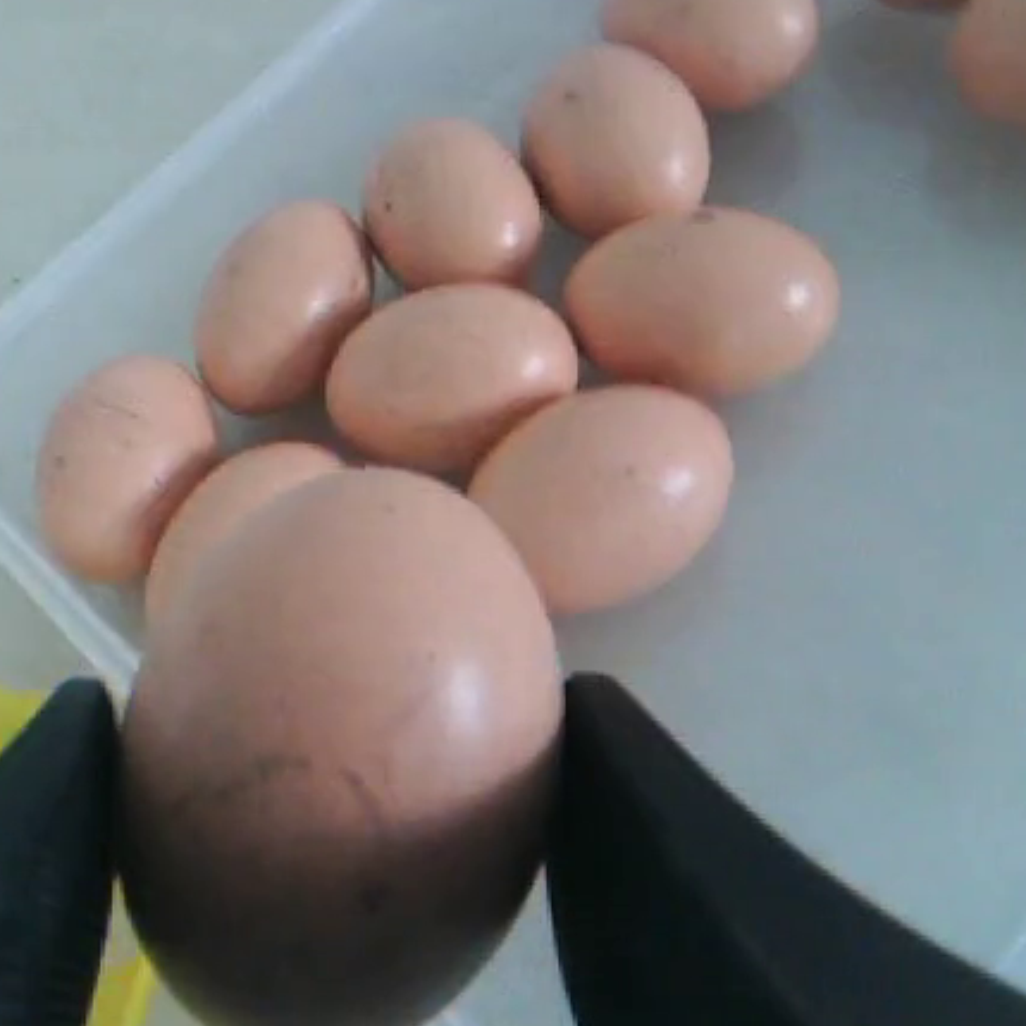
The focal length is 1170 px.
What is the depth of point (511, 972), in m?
0.233
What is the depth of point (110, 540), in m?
0.264
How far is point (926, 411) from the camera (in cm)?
27.2
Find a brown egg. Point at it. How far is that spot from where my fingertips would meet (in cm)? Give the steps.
Where the fingertips would meet: at (337, 763), depth ≈ 12.0 cm
Brown egg: at (609, 487), depth ≈ 23.1 cm
Ahead = object depth − fingertip depth = 23.1 − 12.0 = 11.1 cm
Right of the fingertips ≈ 5.3 cm
Down from the fingertips ≈ -2.5 cm
Distance = √(ahead² + right² + down²) = √(11.1² + 5.3² + (-2.5)²) = 12.6 cm
